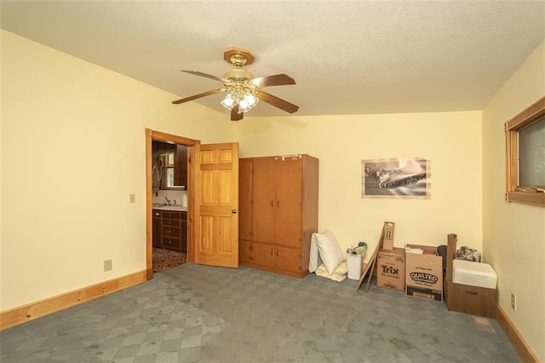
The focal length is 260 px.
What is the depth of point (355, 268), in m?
3.855
